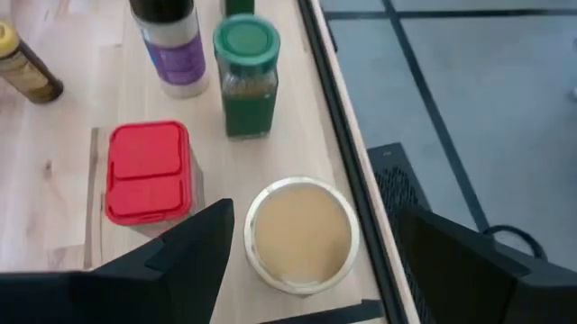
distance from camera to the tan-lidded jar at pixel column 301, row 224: 146 millimeters
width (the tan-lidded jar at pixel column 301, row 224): 57 millimeters
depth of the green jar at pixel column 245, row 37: 193 millimeters
